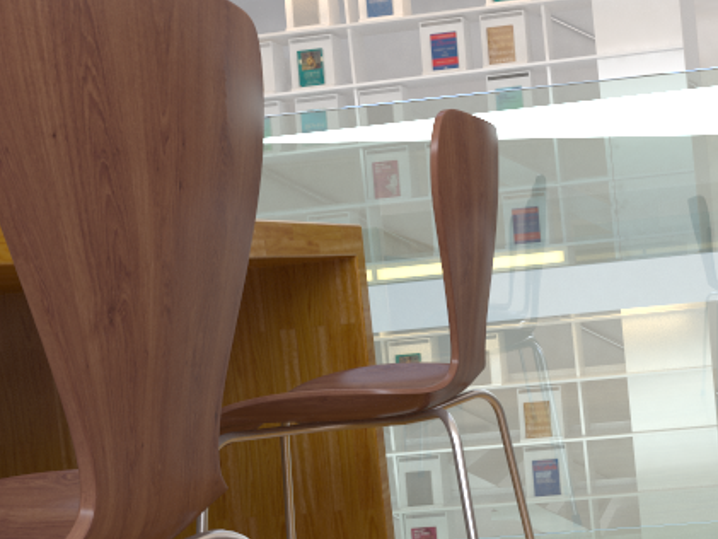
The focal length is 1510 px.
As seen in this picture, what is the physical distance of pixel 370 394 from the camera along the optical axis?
1.65 metres

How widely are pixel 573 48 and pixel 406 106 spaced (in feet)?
26.8

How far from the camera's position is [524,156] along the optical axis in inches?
96.8

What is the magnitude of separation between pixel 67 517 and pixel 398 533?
1510mm

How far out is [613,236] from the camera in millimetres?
2434

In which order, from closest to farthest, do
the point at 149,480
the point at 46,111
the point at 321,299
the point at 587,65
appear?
the point at 46,111, the point at 149,480, the point at 321,299, the point at 587,65

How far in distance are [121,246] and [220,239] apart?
0.14 m

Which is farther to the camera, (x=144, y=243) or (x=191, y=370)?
(x=191, y=370)

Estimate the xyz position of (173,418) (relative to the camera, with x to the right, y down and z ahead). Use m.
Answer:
(-0.10, 0.08, 0.87)

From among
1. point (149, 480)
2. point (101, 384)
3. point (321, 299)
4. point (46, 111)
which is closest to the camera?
point (46, 111)

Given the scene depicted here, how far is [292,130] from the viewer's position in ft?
8.28

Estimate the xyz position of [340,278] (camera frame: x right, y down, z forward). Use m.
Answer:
(-0.03, 0.02, 2.38)

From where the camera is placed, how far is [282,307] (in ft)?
7.89

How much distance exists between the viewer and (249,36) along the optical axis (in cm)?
100

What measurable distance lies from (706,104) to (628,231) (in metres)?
0.24

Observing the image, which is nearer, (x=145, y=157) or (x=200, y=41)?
(x=145, y=157)

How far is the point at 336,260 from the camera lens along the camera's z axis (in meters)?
2.38

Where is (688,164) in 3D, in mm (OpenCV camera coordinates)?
(529, -170, 2412)

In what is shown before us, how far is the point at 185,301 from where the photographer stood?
869 millimetres

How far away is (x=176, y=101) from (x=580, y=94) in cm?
167

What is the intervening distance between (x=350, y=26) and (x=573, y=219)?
20.4 feet

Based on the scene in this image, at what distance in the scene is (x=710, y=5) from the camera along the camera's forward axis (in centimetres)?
1141

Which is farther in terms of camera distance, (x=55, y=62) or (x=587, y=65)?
(x=587, y=65)
